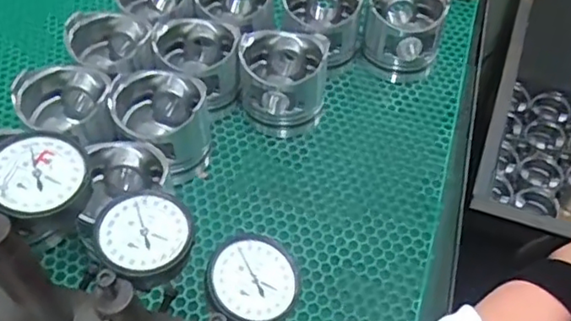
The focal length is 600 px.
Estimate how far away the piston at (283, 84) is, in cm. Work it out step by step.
Edge pixels: (281, 30), (281, 138)
True size ~ 11.8 cm
Size in pixels = 138 - 30 = 108 px
Depth = focal length * true size / size in pixels = 600 * 11.8 / 108 = 65.6 cm
